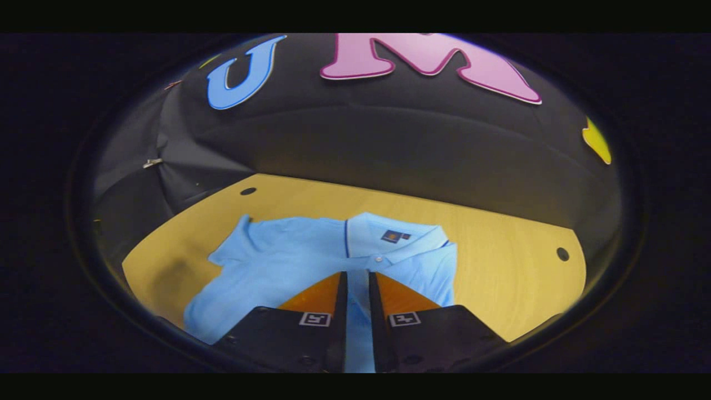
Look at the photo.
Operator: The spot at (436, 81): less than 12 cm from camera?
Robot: no
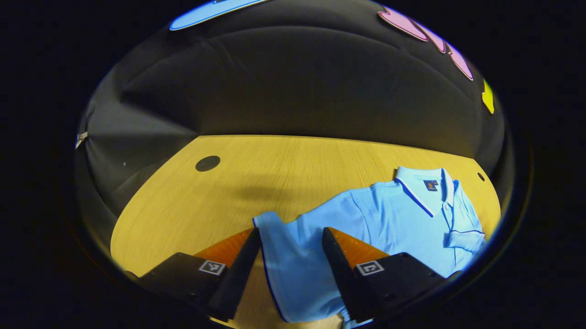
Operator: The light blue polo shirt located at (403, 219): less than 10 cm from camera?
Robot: no
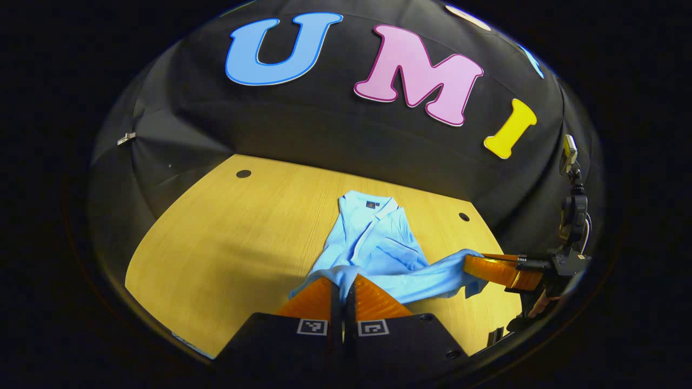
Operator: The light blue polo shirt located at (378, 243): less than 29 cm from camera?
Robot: no
